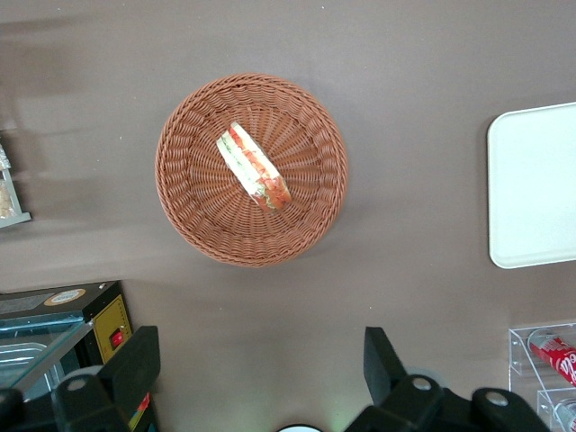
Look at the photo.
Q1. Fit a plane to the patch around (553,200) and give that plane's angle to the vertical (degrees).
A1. 90°

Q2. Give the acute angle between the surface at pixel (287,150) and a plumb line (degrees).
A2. 88°

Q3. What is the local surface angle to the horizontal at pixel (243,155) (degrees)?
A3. 48°

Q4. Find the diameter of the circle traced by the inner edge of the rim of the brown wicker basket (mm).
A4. 274 millimeters

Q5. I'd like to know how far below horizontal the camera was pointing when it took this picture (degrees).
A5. 77°

